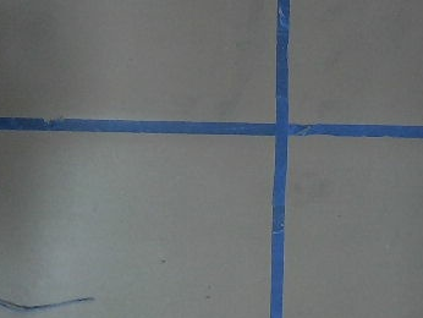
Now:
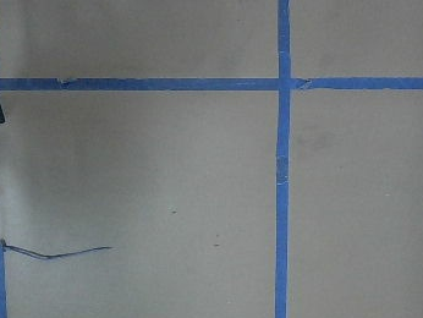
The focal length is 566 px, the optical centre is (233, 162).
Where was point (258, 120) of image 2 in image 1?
[254, 166]
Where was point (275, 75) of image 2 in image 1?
[273, 120]
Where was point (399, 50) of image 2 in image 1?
[398, 98]
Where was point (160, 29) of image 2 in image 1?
[154, 70]
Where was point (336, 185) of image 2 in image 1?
[334, 235]
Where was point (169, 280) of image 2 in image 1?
out of view
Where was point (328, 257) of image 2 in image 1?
[324, 311]
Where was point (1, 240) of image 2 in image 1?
out of view
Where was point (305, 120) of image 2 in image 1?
[302, 167]
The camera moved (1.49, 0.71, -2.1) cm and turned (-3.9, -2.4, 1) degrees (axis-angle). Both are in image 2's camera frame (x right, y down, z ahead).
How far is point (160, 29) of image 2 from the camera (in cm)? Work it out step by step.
In image 1: (154, 70)
Lens distortion: small
With the camera's turn undone = (154, 70) rotated by (3.9, 2.4, -1) degrees = (175, 32)
Disparity in x = 175 - 160 = 15 px
Pixels from centre = 175 - 233 = -58 px
Depth = (focal length * move right - pixels from centre * move ahead) / disparity = (566 * 1.49 - (-58) * (-2.1)) / 15 = (843.34 - 121.8) / 15 = 721.54 / 15 = 48.1 cm
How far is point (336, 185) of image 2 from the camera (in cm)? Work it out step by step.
In image 1: (334, 235)
Lens distortion: small
With the camera's turn undone = (334, 235) rotated by (3.9, 2.4, -1) degrees = (359, 195)
Disparity in x = 359 - 336 = 23 px
Pixels from centre = 359 - 233 = 126 px
Depth = (focal length * move right - pixels from centre * move ahead) / disparity = (566 * 1.49 - 126 * (-2.1)) / 23 = (843.34 - (-264.6)) / 23 = 1107.94 / 23 = 48.2 cm
